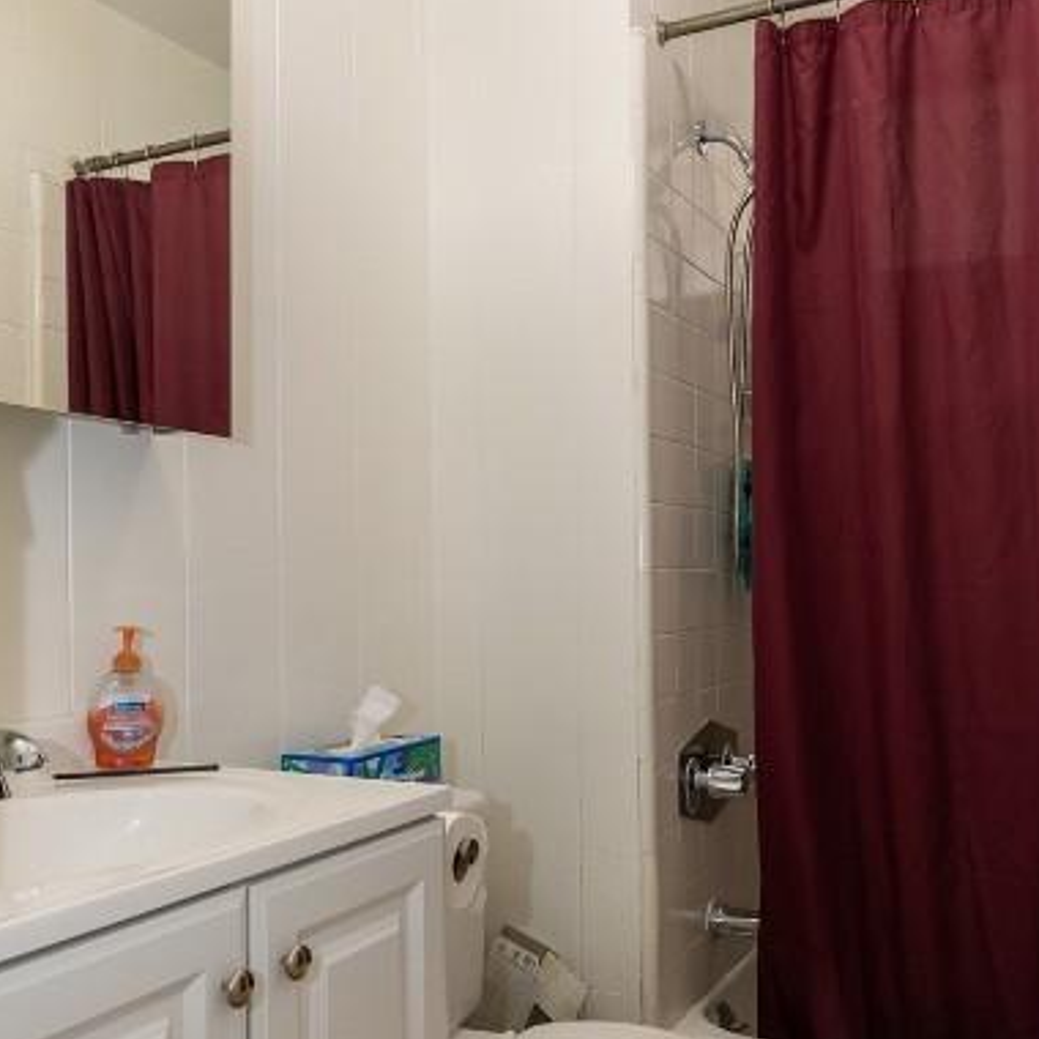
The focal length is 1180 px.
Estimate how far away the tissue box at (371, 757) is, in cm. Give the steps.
Edges: (279, 758), (443, 758)
Actual span ≈ 24.6 cm
Span in the image = 443 - 279 = 164 px
Depth = focal length × actual span / span in the image = 1180 × 24.6 / 164 = 177.0 cm
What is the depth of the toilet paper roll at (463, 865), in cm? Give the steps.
Edges: (461, 810), (465, 908)
Actual span ≈ 14.0 cm
Span in the image = √((465 - 461)² + (908 - 810)²) = 98 px
Depth = focal length × actual span / span in the image = 1180 × 14.0 / 98 = 168.6 cm
